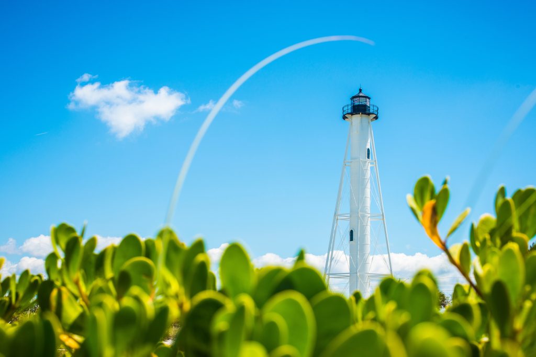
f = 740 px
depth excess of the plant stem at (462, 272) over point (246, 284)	162 millimeters
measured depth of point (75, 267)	950 millimeters
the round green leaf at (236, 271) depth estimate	798 millimeters
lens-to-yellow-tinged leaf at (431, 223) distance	984 millimeters
